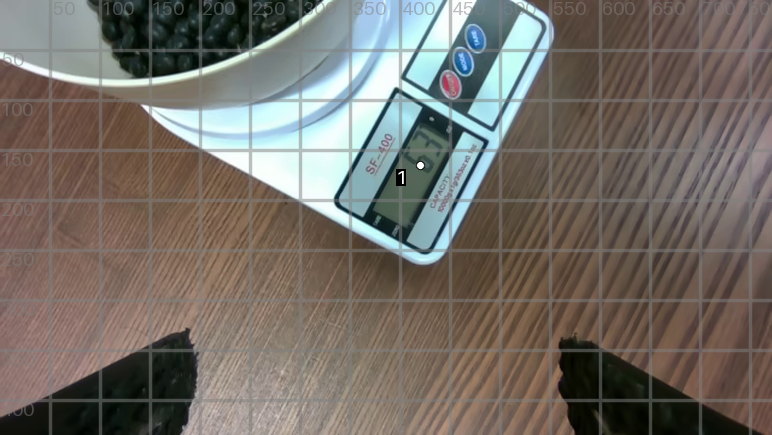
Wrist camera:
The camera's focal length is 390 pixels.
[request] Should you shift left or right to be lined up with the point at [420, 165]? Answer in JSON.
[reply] {"value": "right"}
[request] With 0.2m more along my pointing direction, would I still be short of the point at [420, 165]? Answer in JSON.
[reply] {"value": false}
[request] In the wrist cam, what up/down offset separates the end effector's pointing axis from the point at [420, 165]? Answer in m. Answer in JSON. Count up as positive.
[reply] {"up_m": 0.008}
